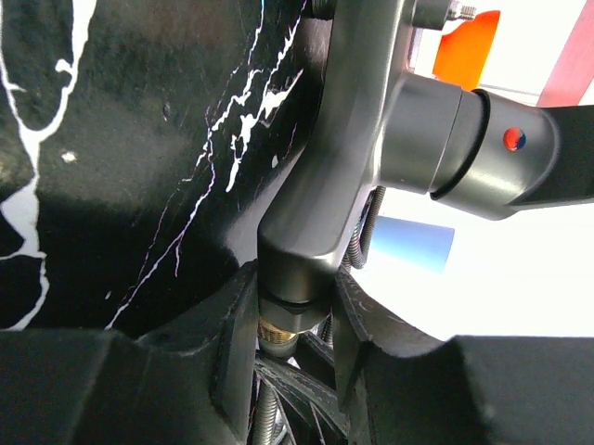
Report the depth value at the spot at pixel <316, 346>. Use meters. 0.177
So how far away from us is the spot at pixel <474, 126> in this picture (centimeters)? 14.8
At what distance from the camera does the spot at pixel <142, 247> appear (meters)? 0.088
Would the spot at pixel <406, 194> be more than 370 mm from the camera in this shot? Yes.
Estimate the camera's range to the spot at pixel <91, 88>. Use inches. 2.5
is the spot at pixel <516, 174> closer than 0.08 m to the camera No.
